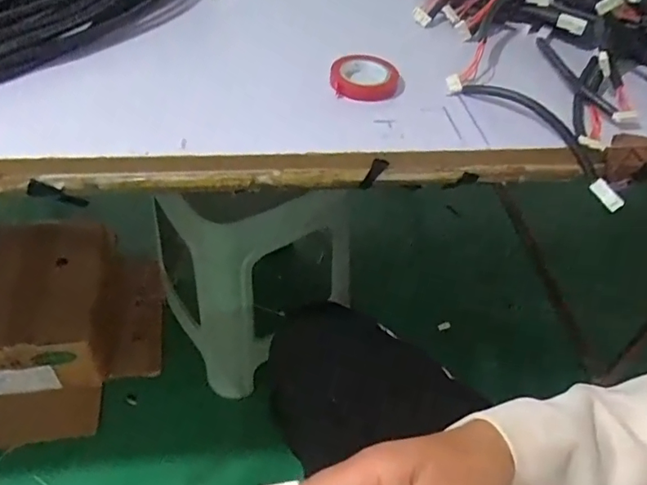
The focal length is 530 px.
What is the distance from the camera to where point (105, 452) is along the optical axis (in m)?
1.010

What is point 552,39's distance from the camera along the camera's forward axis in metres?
0.516

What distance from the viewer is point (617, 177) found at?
1.455 ft

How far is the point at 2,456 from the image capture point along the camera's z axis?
969 millimetres

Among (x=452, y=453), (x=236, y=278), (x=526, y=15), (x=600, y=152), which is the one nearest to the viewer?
(x=452, y=453)

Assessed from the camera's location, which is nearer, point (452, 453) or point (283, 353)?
point (452, 453)

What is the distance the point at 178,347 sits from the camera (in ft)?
3.508

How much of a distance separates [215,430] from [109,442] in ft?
0.662

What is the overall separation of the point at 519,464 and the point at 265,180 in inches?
9.95

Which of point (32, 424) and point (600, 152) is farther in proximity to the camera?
point (32, 424)

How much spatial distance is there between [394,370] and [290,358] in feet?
0.663

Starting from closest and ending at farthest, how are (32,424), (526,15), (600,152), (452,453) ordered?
(452,453), (600,152), (526,15), (32,424)

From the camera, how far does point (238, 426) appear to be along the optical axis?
3.420 feet

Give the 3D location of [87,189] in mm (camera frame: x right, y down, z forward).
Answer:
(-173, -39, 385)

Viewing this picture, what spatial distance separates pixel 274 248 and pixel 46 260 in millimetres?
539

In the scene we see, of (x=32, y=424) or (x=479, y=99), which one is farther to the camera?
(x=32, y=424)

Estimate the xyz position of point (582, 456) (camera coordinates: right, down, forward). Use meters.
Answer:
(0.144, 0.119, 0.291)

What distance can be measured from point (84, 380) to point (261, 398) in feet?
1.134

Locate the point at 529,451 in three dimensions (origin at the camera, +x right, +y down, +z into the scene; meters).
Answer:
(0.109, 0.110, 0.277)

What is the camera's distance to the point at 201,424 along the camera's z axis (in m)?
1.036

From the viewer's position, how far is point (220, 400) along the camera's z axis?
1.035 m

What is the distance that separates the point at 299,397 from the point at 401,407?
19.7cm

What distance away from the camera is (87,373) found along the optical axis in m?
1.023
